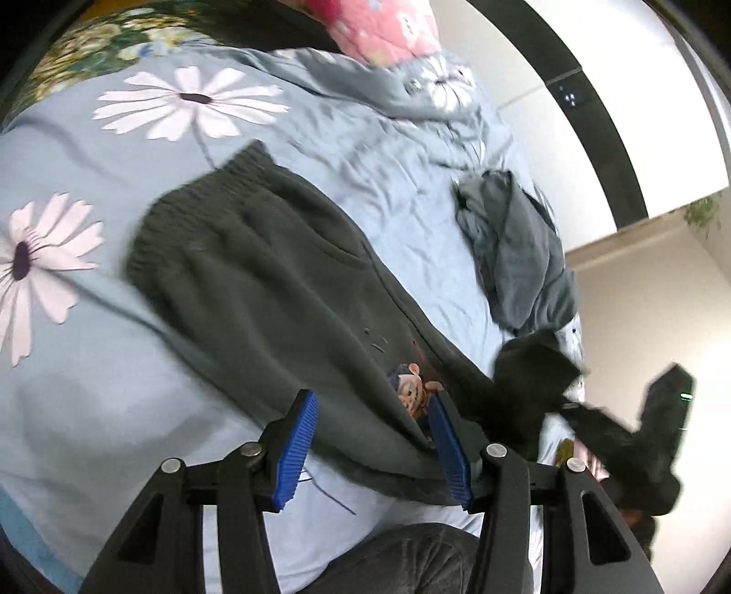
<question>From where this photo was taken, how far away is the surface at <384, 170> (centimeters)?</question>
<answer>about 34.2 centimeters</answer>
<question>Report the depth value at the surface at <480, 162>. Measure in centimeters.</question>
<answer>about 59.5 centimeters</answer>
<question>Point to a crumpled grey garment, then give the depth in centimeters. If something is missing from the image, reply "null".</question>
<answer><516, 256>, 43.4 centimeters</answer>
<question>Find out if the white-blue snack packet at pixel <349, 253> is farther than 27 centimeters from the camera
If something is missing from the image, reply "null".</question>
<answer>null</answer>
